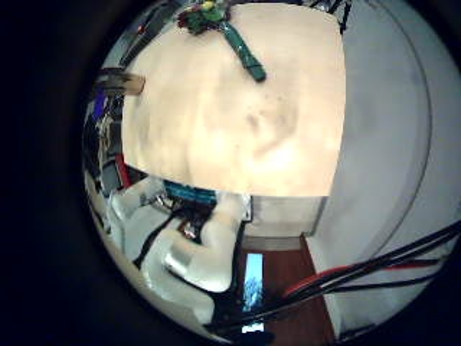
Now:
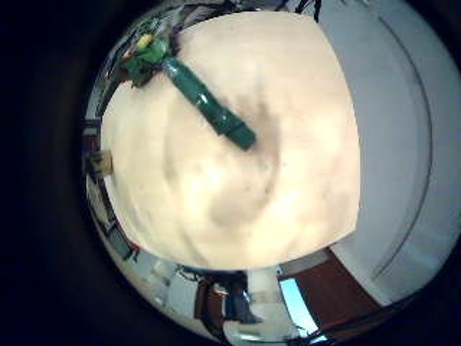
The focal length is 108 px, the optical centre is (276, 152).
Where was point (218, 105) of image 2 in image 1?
[248, 52]
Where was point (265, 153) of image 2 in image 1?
[270, 88]
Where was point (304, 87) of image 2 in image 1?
[309, 58]
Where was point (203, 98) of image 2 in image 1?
[240, 47]
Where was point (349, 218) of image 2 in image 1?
[323, 176]
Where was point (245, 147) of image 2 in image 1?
[257, 80]
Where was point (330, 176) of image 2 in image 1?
[312, 123]
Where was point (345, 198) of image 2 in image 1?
[322, 151]
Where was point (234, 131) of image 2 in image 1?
[252, 67]
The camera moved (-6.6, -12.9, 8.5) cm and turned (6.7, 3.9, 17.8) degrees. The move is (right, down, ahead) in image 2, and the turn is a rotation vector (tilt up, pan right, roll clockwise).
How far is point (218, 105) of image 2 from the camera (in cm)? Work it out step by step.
Same point in image 1: (248, 52)
Lens distortion: too large to triangulate
Estimated depth ≈ 15.3 cm
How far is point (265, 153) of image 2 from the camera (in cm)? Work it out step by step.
Same point in image 1: (270, 88)
Lens distortion: too large to triangulate
Estimated depth ≈ 20.2 cm
